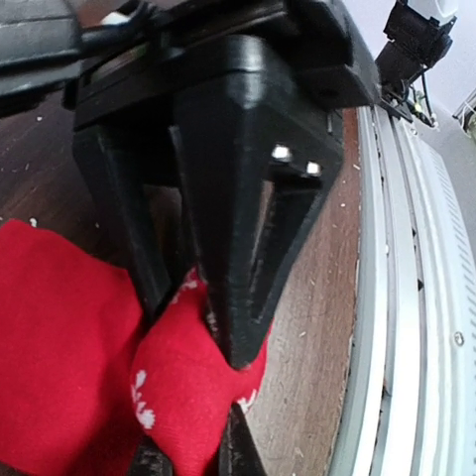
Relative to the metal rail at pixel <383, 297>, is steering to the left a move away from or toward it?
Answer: Away from
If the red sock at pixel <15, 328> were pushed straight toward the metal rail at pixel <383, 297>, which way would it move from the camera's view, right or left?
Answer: Right
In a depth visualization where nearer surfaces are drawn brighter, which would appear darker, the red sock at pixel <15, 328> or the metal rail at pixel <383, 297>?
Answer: The metal rail
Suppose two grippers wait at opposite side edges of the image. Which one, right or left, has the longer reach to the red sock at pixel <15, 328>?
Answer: Right
